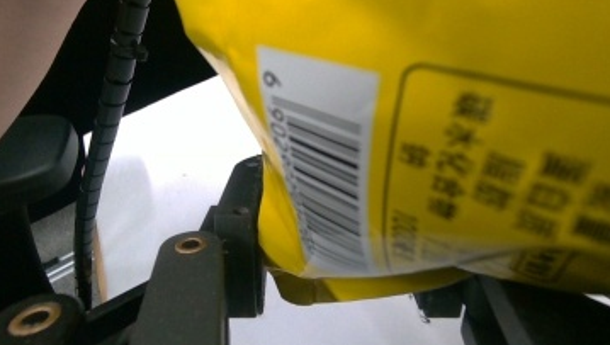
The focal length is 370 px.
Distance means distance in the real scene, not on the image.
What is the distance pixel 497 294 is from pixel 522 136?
0.112 feet

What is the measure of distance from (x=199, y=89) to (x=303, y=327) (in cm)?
27.3

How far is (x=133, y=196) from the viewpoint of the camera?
0.281m

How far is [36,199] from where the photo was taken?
0.218 m

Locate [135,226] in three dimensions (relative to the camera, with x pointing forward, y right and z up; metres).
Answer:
(0.258, -0.119, -0.038)

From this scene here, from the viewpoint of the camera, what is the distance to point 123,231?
0.257 meters

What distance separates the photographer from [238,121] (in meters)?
0.321

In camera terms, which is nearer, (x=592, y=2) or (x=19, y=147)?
(x=592, y=2)

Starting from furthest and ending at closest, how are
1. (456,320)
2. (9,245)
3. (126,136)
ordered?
(126,136)
(9,245)
(456,320)

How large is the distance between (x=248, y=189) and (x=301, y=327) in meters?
0.121

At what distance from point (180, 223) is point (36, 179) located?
88mm

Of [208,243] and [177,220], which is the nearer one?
[208,243]

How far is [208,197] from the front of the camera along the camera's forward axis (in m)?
0.263

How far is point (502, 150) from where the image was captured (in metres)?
0.041

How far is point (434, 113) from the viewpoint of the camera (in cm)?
4.2

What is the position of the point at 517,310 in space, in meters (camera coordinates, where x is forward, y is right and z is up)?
(0.057, 0.033, -0.021)

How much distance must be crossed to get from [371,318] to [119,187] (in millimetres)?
219

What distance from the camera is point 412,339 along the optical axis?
0.170 m

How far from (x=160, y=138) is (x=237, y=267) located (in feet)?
0.915

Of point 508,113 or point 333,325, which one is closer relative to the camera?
point 508,113

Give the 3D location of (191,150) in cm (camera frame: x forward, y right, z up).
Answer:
(30.7, -9.5, 1.9)

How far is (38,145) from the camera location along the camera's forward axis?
23.0 centimetres

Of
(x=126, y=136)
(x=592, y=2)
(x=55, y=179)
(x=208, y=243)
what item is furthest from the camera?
(x=126, y=136)
